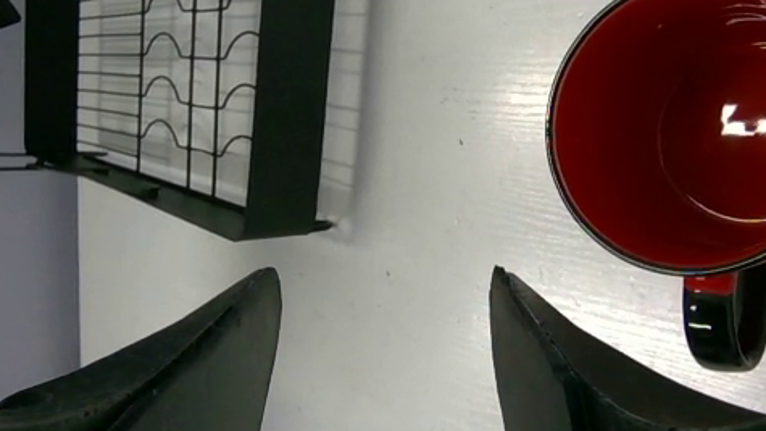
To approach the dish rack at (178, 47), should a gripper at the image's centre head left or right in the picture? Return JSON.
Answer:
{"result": "left"}
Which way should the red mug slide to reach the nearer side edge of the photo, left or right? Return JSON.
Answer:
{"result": "right"}
